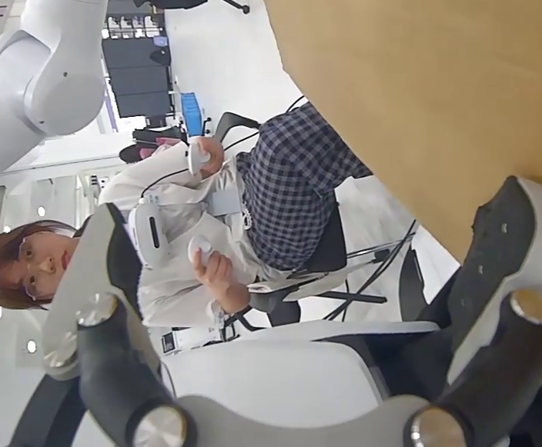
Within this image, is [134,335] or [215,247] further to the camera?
[215,247]

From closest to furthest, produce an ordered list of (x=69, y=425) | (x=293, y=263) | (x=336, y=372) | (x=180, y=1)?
(x=69, y=425) < (x=336, y=372) < (x=293, y=263) < (x=180, y=1)

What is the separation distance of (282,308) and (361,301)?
0.67 metres

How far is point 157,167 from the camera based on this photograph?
99.5 cm

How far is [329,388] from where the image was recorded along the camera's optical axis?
1.086ft

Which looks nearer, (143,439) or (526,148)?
(143,439)

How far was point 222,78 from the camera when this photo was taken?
3.26m

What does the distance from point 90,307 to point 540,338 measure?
0.299ft

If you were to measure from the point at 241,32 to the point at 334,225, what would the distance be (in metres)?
2.18

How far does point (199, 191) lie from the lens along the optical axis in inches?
40.81

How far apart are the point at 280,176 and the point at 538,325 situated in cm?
69.3

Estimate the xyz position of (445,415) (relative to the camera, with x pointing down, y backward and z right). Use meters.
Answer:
(0.030, -0.056, 0.027)

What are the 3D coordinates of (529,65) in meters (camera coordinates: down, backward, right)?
(-0.036, -0.074, 0.059)

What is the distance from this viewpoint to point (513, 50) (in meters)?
0.08

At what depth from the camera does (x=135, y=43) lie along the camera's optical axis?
16.808 ft

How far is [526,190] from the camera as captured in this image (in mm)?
80

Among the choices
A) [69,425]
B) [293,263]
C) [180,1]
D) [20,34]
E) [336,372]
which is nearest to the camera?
[69,425]

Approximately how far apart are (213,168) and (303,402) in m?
0.79

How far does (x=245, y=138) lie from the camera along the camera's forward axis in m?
1.06

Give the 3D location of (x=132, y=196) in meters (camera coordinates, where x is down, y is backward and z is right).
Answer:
(-0.068, -0.947, -0.344)

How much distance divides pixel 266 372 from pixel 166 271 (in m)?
0.71

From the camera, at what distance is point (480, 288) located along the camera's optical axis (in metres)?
0.09

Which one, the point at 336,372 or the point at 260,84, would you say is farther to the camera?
the point at 260,84
